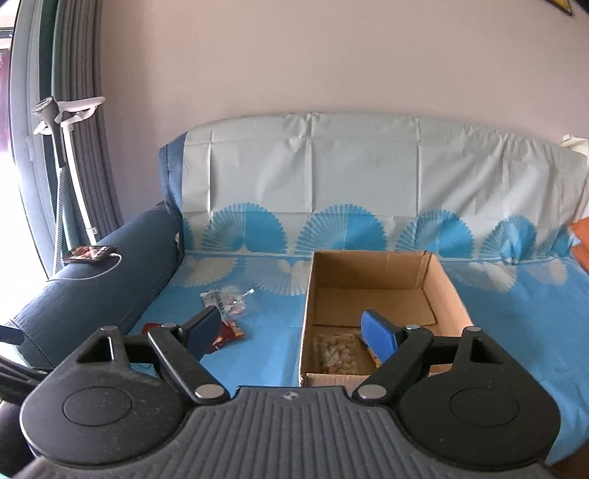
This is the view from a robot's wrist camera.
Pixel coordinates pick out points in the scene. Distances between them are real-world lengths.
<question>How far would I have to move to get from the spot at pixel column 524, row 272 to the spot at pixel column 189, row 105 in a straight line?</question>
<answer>Roughly 132.6cm.</answer>
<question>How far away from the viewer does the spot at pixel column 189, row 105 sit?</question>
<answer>Roughly 89.3cm.</answer>
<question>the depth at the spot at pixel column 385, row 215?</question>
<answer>79.1cm, roughly.</answer>
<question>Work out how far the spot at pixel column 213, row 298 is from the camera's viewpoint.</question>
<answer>Maybe 68.9cm.</answer>
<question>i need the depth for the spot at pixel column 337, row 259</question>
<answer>Around 63.8cm.</answer>
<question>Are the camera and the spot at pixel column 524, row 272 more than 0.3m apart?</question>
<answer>yes</answer>
